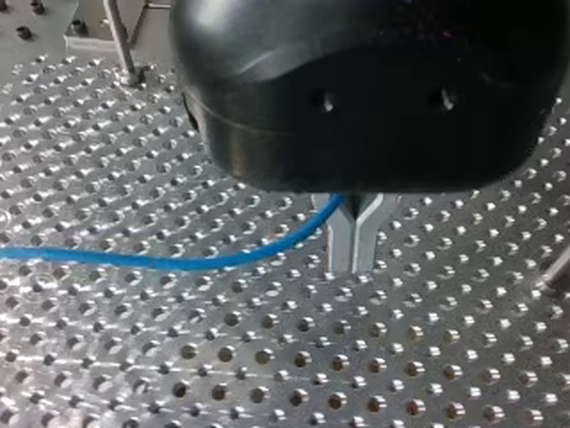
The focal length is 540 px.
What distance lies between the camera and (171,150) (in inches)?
14.44

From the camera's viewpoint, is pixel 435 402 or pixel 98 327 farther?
pixel 98 327

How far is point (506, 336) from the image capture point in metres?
0.288

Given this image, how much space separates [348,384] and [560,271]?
0.132 m

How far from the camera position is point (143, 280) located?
1.012 ft

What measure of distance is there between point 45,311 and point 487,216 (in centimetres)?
26.2

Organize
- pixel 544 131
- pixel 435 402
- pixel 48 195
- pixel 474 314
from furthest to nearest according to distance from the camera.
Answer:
pixel 544 131
pixel 48 195
pixel 474 314
pixel 435 402

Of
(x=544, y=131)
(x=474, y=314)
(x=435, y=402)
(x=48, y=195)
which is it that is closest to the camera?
(x=435, y=402)

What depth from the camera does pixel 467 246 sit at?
31.9 cm

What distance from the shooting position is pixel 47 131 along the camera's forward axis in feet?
1.226

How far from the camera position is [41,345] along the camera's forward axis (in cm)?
28.9

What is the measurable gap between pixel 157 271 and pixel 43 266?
6.5 cm

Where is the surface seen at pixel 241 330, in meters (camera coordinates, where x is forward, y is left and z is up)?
(0.291, 0.023, -0.063)

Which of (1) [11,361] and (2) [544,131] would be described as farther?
(2) [544,131]

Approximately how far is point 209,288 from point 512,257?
179mm

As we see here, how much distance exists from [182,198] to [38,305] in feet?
0.332

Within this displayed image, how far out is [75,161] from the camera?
14.30 inches

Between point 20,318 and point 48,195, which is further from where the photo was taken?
point 48,195

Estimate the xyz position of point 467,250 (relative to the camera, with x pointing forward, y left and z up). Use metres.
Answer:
(0.318, -0.109, -0.022)

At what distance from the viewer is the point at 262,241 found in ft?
1.062

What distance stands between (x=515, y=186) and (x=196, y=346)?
0.738ft

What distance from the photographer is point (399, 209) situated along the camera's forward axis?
335 millimetres

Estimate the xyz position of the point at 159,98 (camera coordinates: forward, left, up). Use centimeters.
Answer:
(39.5, 8.9, 8.2)
